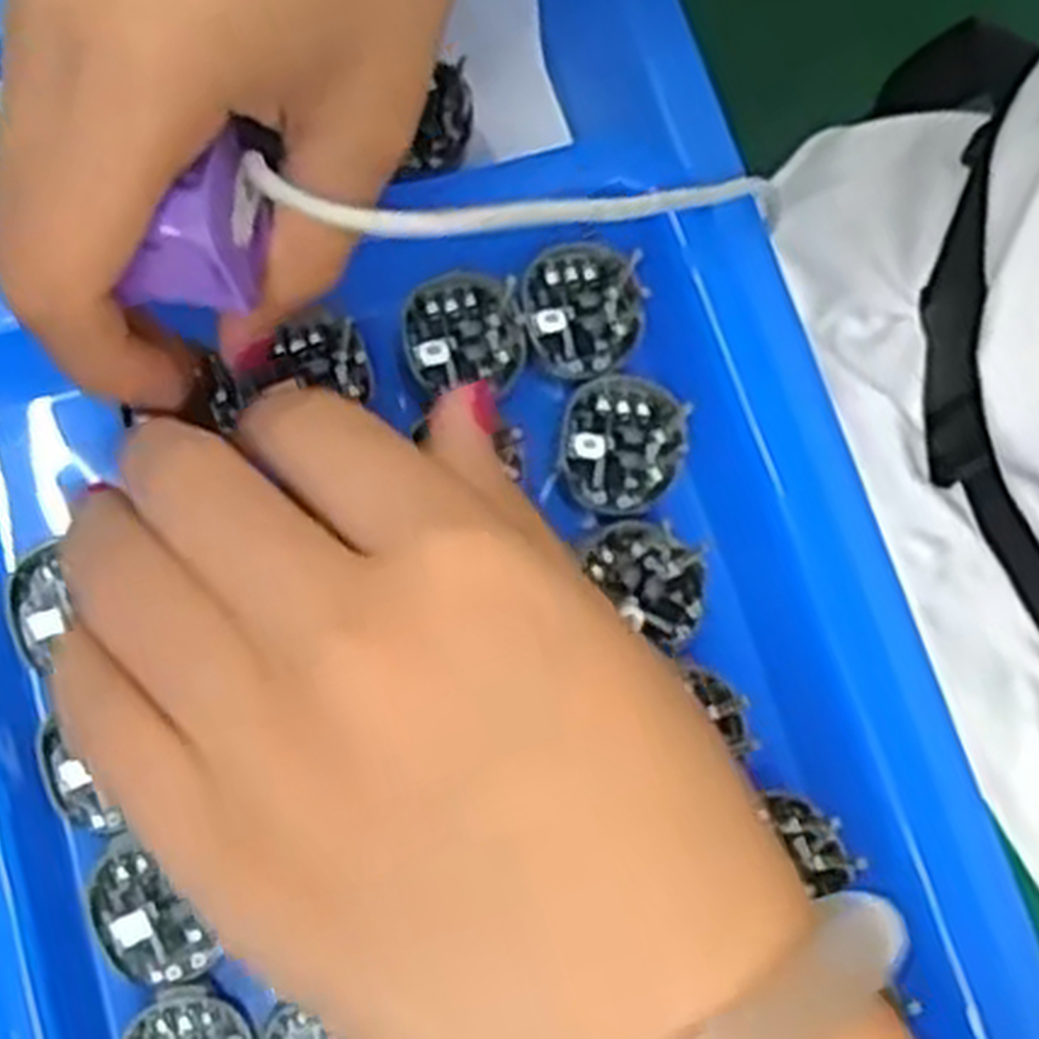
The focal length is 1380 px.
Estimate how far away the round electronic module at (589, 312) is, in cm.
29.1
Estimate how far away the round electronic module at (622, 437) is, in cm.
28.4
